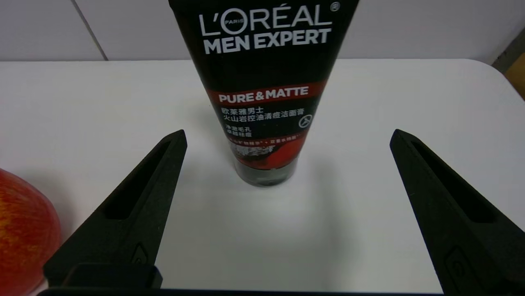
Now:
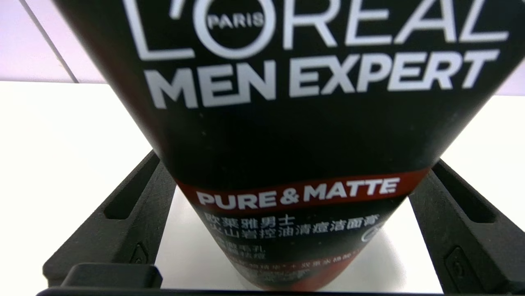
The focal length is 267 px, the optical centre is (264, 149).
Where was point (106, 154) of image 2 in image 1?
[141, 113]
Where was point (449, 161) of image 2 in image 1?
hidden
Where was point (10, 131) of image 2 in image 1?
[69, 100]
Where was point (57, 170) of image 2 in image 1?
[108, 124]
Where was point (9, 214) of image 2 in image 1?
[84, 152]
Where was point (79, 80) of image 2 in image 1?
[108, 58]
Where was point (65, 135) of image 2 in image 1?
[108, 101]
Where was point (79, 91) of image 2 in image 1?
[111, 69]
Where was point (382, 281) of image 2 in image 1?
[330, 179]
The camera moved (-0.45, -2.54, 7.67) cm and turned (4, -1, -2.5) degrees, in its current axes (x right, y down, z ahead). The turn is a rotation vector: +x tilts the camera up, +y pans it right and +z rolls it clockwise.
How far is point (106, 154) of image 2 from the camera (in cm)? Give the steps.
Match in image 1: (141, 113)
Lens distortion: small
Corrected for the turn = (141, 113) rotated by (-4, 1, 2.5) degrees = (149, 127)
Disparity in x = 149 - 106 = 43 px
Pixels from centre = 149 - 264 = -115 px
Depth = (focal length * move right - pixels from centre * move ahead) / disparity = (267 * (-0.45) - (-115) * 7.67) / 43 = (-120.15 - (-882.05)) / 43 = 761.9 / 43 = 17.7 cm
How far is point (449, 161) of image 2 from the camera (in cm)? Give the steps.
Match in image 1: hidden, so can't triangulate
Estimated depth ≈ 18.2 cm
